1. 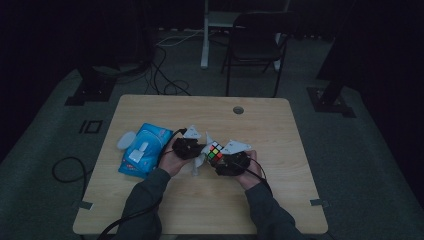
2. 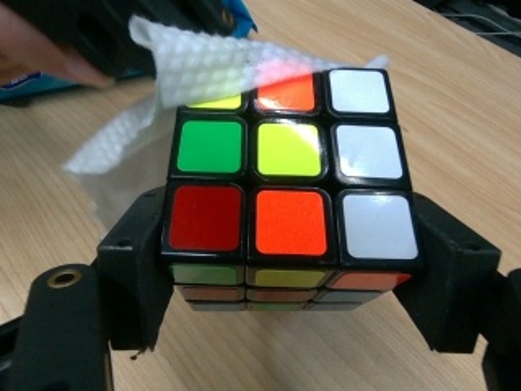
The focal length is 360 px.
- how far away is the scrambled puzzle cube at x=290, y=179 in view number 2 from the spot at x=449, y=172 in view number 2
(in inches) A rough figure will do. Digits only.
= 9
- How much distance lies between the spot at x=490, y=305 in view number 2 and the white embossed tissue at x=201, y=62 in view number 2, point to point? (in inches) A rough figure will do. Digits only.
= 3
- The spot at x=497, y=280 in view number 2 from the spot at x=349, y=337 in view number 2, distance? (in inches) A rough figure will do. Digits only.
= 5
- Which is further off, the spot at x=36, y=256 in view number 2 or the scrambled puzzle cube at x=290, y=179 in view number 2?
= spot at x=36, y=256 in view number 2
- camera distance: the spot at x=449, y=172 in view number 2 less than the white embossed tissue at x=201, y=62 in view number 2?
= nope
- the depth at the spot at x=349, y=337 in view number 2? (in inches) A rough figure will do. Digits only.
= 7
